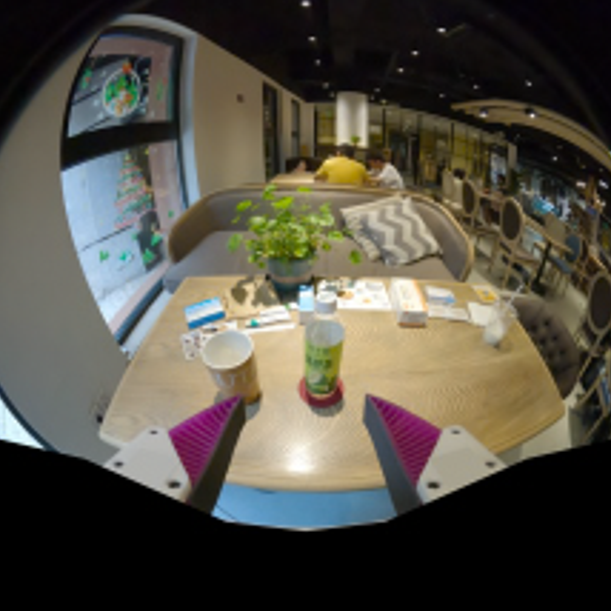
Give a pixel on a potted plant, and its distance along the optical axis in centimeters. 289,238, 62 cm
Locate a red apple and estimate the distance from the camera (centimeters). I can't spot any red apple.
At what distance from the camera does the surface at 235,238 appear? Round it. approximately 59 cm
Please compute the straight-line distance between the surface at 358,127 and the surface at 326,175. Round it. approximately 316 cm
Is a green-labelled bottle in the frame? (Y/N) Y
